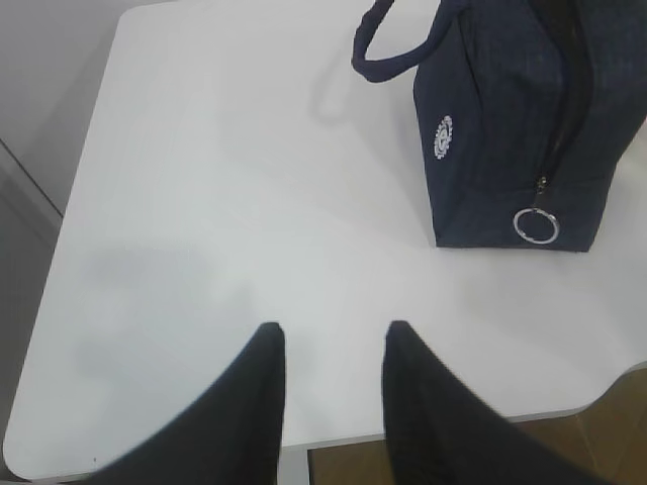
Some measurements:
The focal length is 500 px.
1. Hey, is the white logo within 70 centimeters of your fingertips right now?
yes
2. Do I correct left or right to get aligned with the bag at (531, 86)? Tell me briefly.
Pretty sure it's right.
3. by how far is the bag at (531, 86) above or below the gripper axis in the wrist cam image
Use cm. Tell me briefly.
Jog 4.4 centimeters up.
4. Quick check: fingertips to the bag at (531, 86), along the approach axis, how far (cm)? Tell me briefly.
Looks like 19.9 centimeters.
